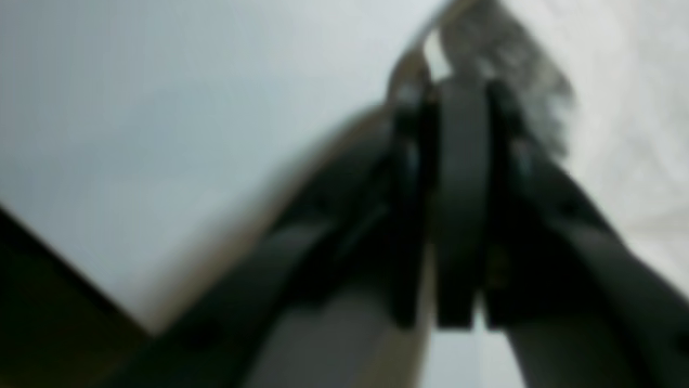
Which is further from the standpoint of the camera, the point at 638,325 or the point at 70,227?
the point at 70,227

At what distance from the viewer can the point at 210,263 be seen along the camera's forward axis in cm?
14.8

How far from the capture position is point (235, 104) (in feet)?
0.475

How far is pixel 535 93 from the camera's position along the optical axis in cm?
14.3

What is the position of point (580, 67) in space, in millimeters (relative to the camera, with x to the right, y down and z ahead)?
(62, -33, 145)

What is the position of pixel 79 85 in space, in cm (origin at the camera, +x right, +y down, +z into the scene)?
(-5.9, -2.5, 14.3)

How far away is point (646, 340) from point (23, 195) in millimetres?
135

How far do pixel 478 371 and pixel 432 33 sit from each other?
0.287 ft

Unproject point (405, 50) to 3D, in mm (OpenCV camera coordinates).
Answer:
(16, -36, 146)

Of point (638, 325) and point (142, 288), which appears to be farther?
point (142, 288)

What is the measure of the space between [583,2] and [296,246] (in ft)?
0.368

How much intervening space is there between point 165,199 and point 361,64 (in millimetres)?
56

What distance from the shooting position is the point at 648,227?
0.492 ft

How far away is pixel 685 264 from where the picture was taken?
0.152m

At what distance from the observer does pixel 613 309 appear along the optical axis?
0.065m

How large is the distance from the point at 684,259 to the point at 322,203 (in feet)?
0.384

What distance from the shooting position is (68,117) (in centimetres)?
14.4

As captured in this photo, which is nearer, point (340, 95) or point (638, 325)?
point (638, 325)

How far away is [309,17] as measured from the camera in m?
0.144

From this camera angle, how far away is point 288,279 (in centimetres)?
7.5
